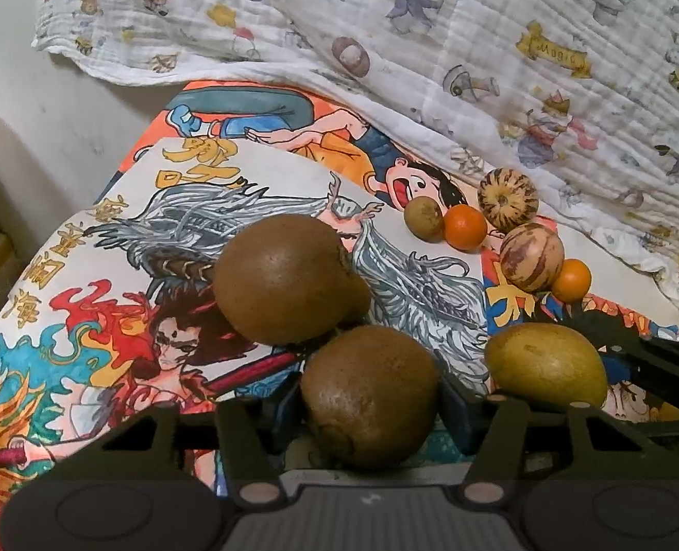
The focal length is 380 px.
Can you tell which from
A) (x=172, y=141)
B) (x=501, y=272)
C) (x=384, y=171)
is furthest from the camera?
(x=384, y=171)

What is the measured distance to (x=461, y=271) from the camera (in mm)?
256

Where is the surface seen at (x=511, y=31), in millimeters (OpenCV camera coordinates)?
(130, -195, 232)

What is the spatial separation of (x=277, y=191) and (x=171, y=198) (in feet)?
0.225

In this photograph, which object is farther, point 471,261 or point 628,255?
point 628,255

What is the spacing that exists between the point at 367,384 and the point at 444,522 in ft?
0.253

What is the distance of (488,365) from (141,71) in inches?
16.04

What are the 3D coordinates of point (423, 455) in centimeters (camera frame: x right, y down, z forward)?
(3.8, 8.4, 16.0)

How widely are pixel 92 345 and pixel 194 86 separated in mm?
250

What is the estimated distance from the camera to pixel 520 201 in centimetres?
27.7

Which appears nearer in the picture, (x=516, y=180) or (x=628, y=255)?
(x=516, y=180)

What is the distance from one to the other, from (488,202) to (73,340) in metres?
0.302

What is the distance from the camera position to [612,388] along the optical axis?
0.219 meters

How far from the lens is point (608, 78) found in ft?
0.766

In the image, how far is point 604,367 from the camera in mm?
169

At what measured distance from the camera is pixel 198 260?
19.1 cm

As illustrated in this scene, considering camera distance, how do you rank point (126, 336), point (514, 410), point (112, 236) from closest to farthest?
point (514, 410)
point (126, 336)
point (112, 236)

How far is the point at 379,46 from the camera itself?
0.274 m

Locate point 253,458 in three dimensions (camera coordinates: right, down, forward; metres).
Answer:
(-0.018, 0.037, 0.071)

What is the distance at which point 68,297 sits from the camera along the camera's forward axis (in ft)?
0.478

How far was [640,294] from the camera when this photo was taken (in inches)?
12.75

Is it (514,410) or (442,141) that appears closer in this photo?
(514,410)

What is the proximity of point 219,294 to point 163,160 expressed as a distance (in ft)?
0.419
